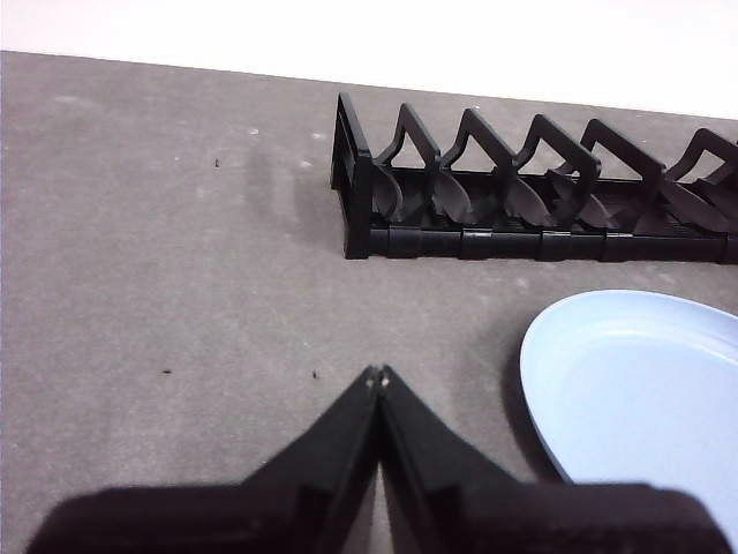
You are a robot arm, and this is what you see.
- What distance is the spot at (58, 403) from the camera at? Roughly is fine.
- roughly 9 inches
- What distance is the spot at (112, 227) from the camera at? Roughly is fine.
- roughly 14 inches
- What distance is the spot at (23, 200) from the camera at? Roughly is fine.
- roughly 14 inches
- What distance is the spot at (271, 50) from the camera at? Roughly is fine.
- roughly 27 inches
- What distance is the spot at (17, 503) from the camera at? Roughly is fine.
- roughly 8 inches
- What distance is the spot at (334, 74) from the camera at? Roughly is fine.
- roughly 28 inches
